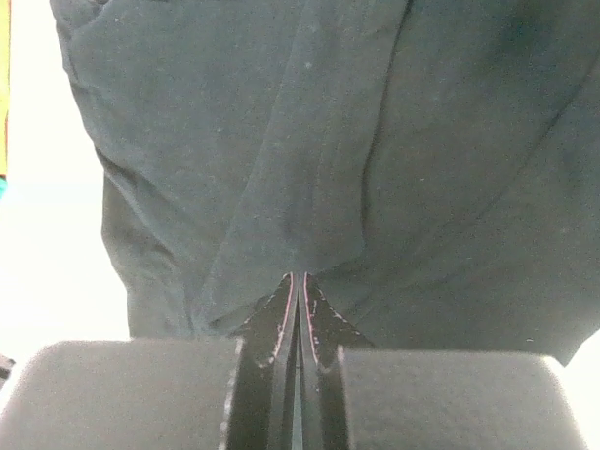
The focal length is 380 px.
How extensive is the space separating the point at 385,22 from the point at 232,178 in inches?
4.66

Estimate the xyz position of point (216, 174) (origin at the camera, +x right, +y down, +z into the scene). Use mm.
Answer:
(-51, -31, 234)

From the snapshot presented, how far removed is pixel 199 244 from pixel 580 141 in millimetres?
214

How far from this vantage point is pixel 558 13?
0.495 feet

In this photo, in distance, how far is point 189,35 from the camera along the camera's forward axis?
224 mm

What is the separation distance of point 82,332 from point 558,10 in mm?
444

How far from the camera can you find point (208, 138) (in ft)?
0.75

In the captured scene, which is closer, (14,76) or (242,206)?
(242,206)

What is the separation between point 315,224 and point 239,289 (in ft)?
0.24

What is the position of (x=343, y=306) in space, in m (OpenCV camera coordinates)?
(0.025, 0.046, 0.207)

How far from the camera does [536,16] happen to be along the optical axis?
154 mm

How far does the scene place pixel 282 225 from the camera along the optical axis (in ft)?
0.69

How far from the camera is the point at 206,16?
8.69 inches

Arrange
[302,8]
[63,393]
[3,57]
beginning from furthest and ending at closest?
[3,57], [302,8], [63,393]

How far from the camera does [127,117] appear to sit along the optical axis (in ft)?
0.79

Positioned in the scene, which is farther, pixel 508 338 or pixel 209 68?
pixel 209 68

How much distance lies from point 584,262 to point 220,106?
0.646ft

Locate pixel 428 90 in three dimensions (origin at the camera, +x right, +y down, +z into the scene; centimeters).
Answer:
(6.0, -6.2, 17.6)

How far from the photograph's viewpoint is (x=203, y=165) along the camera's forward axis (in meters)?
0.23

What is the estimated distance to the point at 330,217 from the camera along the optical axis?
0.20m

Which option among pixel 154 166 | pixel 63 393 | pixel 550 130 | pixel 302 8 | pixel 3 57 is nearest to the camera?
pixel 63 393

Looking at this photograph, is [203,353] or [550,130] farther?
[550,130]

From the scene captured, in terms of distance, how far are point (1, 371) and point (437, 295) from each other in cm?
26.7
